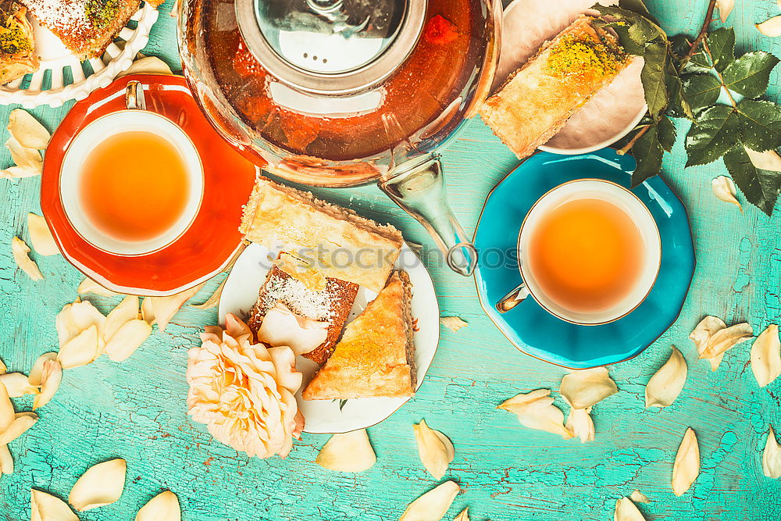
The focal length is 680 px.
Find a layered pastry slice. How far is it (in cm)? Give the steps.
Position in the image: (322, 233)
Edge pixels: (247, 204), (392, 265)
Size in pixels = sqrt((392 - 247)^2 + (265 - 204)^2) = 157 px
Real size: about 10.4 cm
Distance from the camera = focal length * real size / size in pixels = 680 * 10.4 / 157 = 45.0 cm
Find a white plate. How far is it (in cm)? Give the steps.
Position in the image: (352, 408)
Edge pixels: (226, 284), (424, 376)
Size in pixels = sqrt((424 - 226)^2 + (376 - 284)^2) = 218 px
Real size: about 15.0 cm
Distance from the camera = focal length * real size / size in pixels = 680 * 15.0 / 218 = 46.8 cm
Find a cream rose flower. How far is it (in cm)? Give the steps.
Position in the image: (244, 390)
Edge pixels: (207, 326), (285, 454)
Size in pixels = sqrt((285 - 207)^2 + (454 - 326)^2) = 150 px
Real size: about 9.7 cm
Distance from the camera = focal length * real size / size in pixels = 680 * 9.7 / 150 = 44.0 cm
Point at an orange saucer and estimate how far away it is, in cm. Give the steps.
Position in the image: (205, 227)
Edge pixels: (126, 76), (178, 291)
Size in pixels = sqrt((178 - 126)^2 + (291 - 76)^2) = 221 px
Real size: about 14.4 cm
Distance from the camera = focal length * real size / size in pixels = 680 * 14.4 / 221 = 44.3 cm
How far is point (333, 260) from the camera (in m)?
0.450
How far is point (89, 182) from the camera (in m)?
0.446
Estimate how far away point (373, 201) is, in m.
0.474
